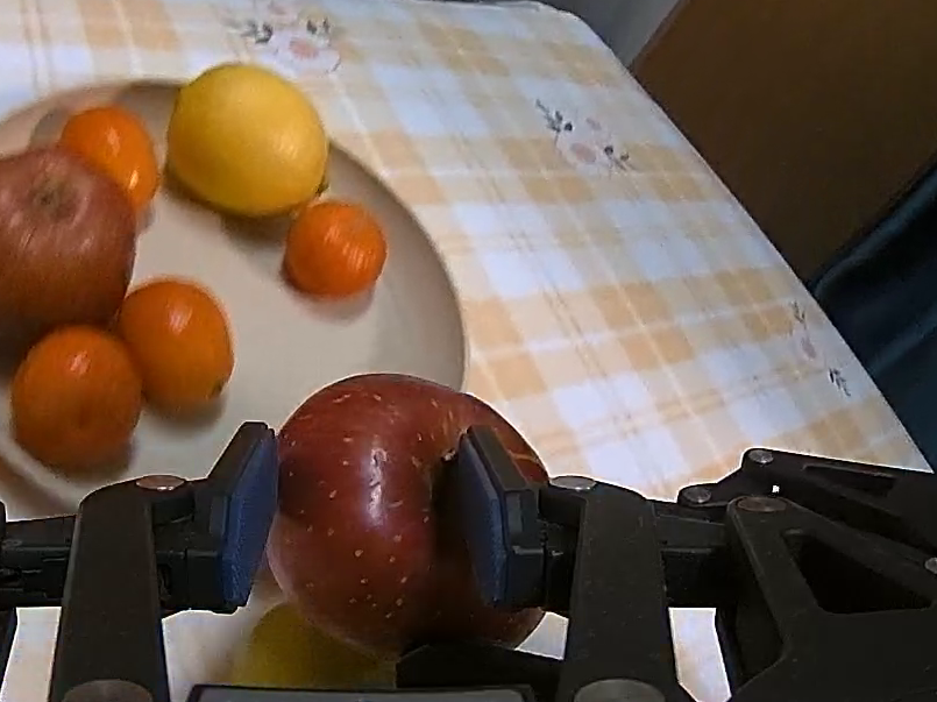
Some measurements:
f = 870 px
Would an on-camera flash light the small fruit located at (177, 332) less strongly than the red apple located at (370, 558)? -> yes
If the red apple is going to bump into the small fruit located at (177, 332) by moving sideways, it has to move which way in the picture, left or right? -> left
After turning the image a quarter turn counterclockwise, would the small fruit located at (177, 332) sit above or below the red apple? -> below
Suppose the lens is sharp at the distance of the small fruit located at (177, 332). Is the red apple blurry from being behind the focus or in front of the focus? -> in front of the focus
